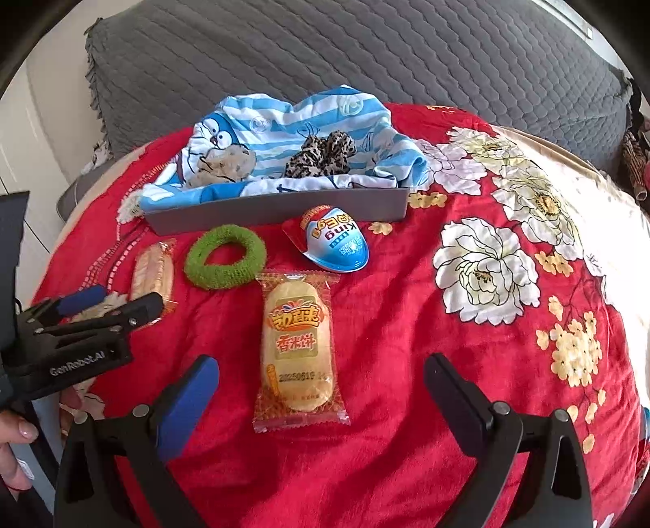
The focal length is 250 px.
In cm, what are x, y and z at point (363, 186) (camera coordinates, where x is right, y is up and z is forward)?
(3.5, 8.4, 20.2)

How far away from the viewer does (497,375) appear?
130mm

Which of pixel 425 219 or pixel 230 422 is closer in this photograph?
pixel 230 422

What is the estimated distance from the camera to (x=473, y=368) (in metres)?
0.137

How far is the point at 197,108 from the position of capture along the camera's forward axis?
497 millimetres

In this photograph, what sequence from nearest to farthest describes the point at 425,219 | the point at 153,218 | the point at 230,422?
the point at 230,422 → the point at 425,219 → the point at 153,218

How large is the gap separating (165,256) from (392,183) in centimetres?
23.1

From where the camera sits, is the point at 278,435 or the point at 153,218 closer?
the point at 278,435

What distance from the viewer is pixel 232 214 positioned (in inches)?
9.34

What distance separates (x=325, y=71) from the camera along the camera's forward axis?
44.8 centimetres

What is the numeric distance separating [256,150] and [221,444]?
39.7cm

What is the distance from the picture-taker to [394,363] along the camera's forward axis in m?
0.153

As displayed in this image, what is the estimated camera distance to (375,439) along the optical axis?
125mm

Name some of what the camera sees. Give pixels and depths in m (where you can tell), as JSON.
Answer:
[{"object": "orange-bordered clear wrapper", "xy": [299, 345]}, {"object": "red floral blanket", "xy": [406, 325], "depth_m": 0.167}]

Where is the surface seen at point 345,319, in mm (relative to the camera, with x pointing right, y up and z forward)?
(15, -25, 174)

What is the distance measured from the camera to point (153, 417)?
6.0cm

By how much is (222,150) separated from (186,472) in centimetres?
35.9

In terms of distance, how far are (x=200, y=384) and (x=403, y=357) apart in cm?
12.4
